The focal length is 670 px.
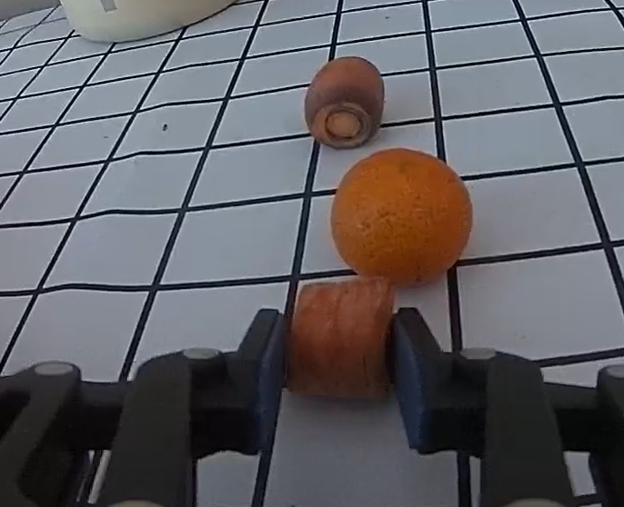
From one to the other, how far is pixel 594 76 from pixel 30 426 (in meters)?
0.25

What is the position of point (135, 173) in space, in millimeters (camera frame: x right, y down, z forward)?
(-73, -32, 274)

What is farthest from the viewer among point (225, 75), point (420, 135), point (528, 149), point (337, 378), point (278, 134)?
point (225, 75)

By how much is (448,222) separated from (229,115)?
0.14m

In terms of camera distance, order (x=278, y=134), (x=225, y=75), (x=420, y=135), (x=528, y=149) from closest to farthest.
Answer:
(x=528, y=149), (x=420, y=135), (x=278, y=134), (x=225, y=75)

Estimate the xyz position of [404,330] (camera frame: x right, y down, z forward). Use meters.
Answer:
(0.017, 0.015, 0.129)

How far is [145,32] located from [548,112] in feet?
0.80

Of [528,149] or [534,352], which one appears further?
[528,149]

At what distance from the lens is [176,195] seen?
25.5cm

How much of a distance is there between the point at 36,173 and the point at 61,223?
4.9 cm

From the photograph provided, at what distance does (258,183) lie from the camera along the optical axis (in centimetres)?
25.0

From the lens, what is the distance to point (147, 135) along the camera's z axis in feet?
0.97

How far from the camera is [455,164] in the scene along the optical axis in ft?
0.76

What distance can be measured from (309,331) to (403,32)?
0.22 metres

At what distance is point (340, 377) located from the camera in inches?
5.65

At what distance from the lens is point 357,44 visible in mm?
319

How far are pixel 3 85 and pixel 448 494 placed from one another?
36.3cm

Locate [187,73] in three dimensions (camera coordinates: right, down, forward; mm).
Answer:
(-64, -91, 334)

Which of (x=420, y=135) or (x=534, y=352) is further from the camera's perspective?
(x=420, y=135)

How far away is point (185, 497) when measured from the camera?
6.5cm

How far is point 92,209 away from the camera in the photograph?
0.855ft

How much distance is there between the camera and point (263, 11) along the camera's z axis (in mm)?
376

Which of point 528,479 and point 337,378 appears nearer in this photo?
point 528,479
